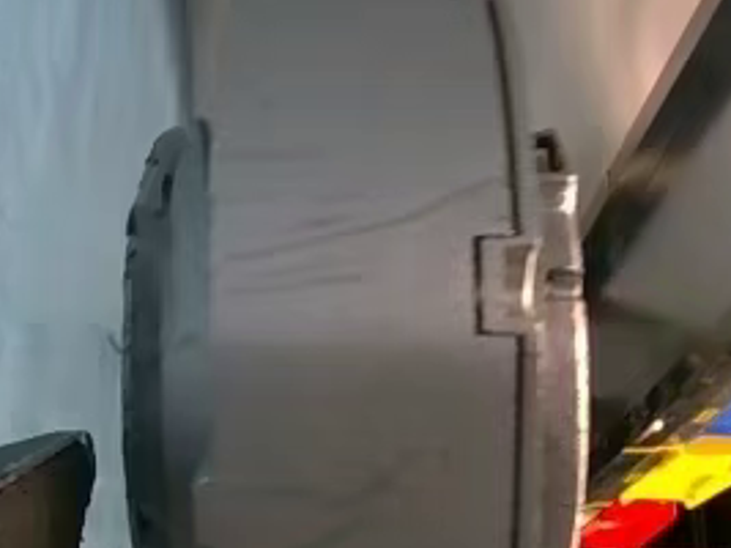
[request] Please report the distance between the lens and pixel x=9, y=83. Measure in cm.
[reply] Roughly 36.2 centimeters.
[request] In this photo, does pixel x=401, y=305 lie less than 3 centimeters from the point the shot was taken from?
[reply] Nope.
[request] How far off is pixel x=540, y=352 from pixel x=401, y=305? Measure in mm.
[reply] Roughly 11 millimeters.
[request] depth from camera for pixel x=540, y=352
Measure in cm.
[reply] Roughly 8.4 centimeters.
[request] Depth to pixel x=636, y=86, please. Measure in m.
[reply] Roughly 0.896 meters.
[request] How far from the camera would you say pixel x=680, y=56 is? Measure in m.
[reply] Roughly 0.853 meters.
